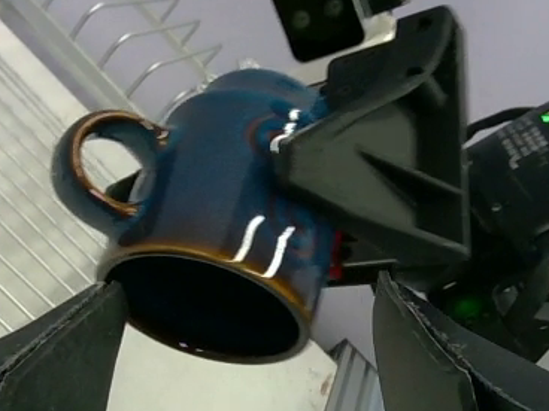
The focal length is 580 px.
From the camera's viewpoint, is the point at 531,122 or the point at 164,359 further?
the point at 164,359

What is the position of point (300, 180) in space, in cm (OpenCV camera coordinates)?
(0.7, -0.6, 14.9)

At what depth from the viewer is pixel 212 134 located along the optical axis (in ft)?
0.542

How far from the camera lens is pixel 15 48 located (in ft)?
2.421

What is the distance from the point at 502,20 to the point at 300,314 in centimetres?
58.5

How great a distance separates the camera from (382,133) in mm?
191

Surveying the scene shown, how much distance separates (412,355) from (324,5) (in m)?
0.203

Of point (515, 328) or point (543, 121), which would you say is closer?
point (543, 121)

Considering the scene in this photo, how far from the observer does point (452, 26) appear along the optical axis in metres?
0.222

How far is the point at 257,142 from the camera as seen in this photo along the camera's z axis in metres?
0.164

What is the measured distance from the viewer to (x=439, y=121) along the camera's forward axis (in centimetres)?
21.1

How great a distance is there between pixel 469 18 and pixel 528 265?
424mm

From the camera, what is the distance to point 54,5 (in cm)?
78.7

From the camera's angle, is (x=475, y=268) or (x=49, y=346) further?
(x=475, y=268)

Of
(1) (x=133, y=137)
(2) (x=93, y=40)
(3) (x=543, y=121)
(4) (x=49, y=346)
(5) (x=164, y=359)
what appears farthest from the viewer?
(2) (x=93, y=40)

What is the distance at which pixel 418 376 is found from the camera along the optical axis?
0.108 m

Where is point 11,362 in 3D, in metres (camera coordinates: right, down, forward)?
(-0.043, 0.026, 0.093)

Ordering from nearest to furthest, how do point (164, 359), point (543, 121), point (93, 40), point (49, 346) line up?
1. point (49, 346)
2. point (543, 121)
3. point (164, 359)
4. point (93, 40)

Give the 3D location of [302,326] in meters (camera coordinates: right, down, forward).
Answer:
(0.008, 0.034, 0.160)

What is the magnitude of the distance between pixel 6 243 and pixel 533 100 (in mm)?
574

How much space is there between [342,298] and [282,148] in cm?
69.7

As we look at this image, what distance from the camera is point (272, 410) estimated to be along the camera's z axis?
652 millimetres

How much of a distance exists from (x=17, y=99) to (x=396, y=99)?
23.66 inches
